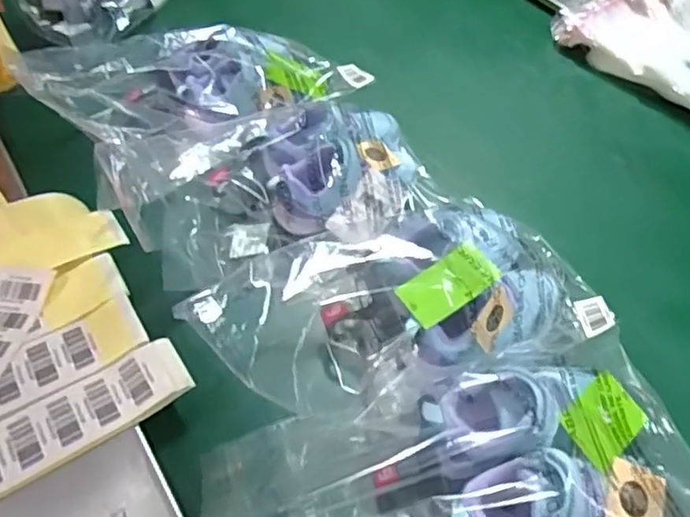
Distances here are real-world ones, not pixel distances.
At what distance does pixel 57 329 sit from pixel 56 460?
106 mm

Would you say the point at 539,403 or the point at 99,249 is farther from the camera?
the point at 99,249

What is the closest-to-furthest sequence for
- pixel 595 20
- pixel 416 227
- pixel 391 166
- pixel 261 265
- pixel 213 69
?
pixel 261 265 → pixel 416 227 → pixel 391 166 → pixel 213 69 → pixel 595 20

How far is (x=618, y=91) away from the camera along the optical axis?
779 mm

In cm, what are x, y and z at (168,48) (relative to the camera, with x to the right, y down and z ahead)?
(-20.0, -24.3, 71.8)

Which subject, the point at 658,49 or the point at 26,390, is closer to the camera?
the point at 26,390

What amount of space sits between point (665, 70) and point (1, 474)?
808mm

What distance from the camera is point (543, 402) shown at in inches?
16.85

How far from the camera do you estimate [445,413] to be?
0.443m

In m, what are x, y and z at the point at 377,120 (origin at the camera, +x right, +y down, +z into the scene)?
(0.038, -0.157, 0.680)

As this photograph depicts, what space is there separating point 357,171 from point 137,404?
27.9 cm

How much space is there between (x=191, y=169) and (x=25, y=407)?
236 millimetres

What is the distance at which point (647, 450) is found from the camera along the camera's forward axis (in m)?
0.454

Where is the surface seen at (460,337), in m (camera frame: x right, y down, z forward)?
(0.092, 0.062, 0.480)

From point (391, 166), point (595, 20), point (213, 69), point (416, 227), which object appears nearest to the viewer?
point (416, 227)

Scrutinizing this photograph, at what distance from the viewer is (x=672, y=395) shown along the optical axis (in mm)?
526

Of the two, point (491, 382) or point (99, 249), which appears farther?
point (99, 249)

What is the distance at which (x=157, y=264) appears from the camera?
22.48 inches

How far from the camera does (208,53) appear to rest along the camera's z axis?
0.686 metres

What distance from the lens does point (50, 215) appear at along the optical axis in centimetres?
58.9

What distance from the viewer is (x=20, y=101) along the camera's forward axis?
710mm

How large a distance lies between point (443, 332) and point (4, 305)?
349mm

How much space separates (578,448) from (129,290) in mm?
385
